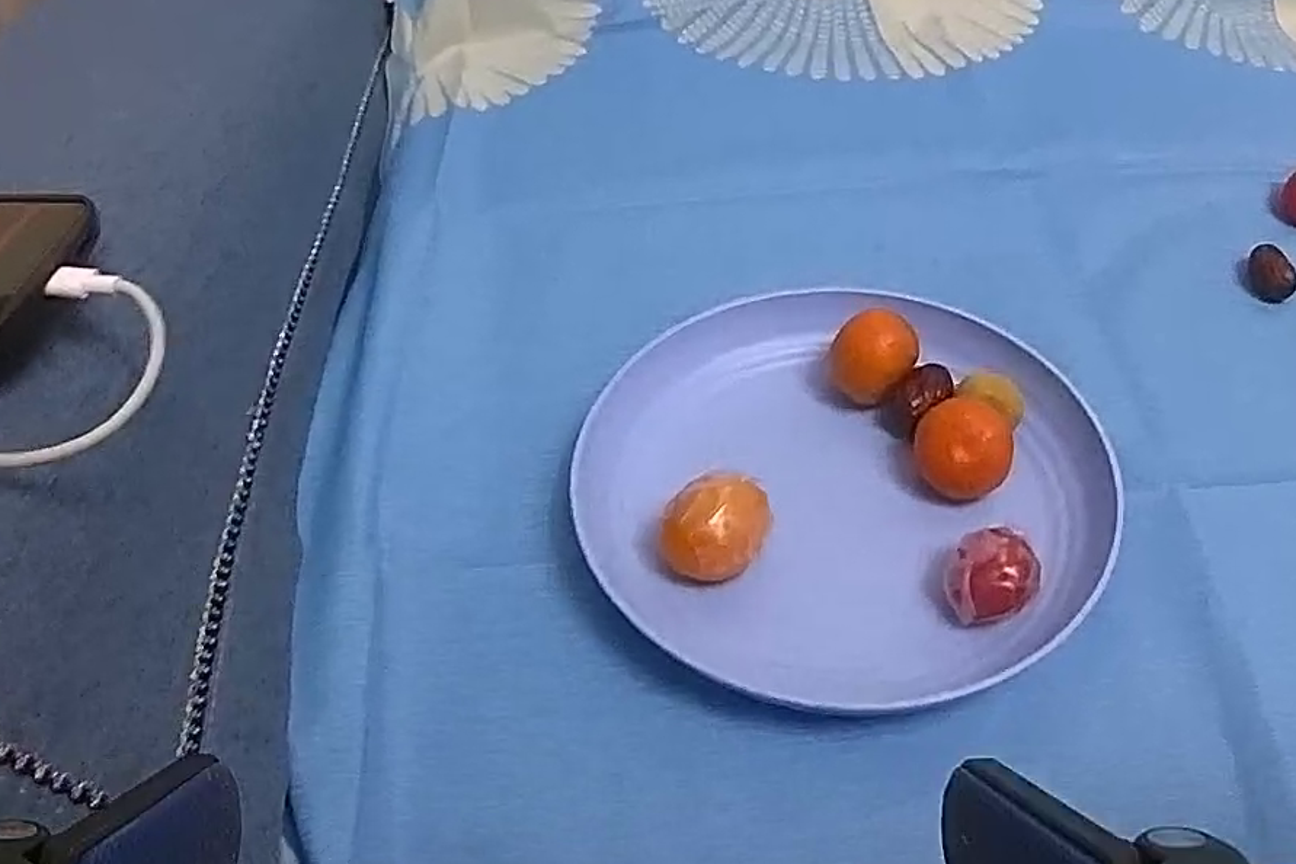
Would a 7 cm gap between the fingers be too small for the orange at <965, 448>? No
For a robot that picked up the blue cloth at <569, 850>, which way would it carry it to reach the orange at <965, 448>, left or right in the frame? Right
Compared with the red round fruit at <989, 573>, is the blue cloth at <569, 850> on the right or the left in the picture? Left
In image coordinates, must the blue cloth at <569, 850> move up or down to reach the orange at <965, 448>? Up
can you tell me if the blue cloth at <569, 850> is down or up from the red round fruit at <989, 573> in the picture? Down
